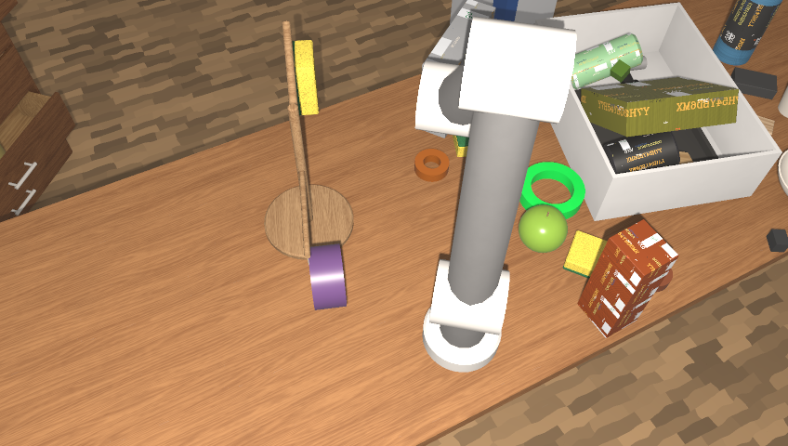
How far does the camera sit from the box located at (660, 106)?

1.13 meters

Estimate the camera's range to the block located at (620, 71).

1.29 meters

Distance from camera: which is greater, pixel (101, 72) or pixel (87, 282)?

pixel (101, 72)

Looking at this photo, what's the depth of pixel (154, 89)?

2.65 meters

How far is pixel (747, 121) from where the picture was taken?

1.22 meters

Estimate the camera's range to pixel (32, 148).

2.12 meters

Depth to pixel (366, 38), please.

2.83 meters

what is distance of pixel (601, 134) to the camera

1.32 meters

